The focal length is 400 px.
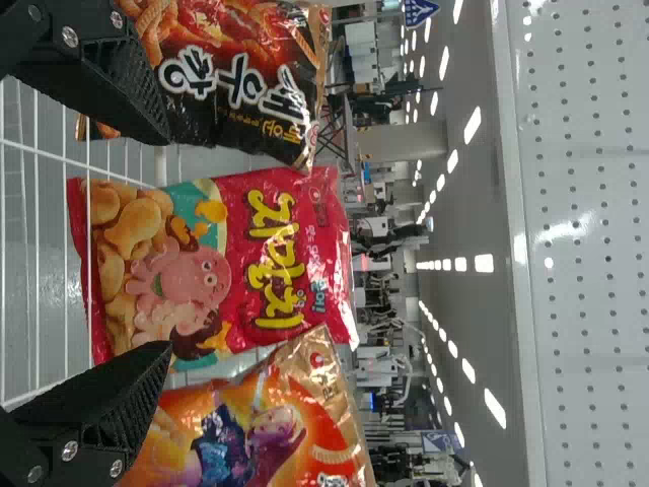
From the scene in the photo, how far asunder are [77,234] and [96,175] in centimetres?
5.7

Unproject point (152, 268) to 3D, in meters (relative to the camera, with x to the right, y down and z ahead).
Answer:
(-0.139, 0.021, 0.314)

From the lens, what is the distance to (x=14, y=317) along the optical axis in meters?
0.253

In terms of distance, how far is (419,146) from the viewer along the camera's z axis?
18.139ft

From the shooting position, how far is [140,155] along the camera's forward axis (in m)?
0.387

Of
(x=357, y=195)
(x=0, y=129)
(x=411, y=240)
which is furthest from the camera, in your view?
(x=357, y=195)

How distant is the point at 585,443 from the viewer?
33.4cm

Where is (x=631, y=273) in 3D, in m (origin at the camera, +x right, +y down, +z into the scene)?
(0.260, 0.028, 0.341)

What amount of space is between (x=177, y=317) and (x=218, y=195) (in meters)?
0.106

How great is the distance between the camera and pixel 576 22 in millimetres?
356

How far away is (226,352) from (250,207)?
12.6 cm

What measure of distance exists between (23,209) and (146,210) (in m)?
0.079

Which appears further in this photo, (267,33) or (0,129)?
(267,33)

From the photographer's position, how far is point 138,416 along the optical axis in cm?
10.7

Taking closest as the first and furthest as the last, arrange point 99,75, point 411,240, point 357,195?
1. point 99,75
2. point 411,240
3. point 357,195

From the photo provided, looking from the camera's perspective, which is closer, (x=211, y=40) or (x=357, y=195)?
(x=211, y=40)

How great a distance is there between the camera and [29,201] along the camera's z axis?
0.266 meters

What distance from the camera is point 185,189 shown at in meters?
0.335

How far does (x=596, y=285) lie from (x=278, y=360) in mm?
282

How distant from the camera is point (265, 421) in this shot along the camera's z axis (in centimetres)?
32.0

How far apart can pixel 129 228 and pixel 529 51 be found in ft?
1.249

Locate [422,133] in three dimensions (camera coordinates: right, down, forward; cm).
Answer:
(129.1, -149.5, 552.5)
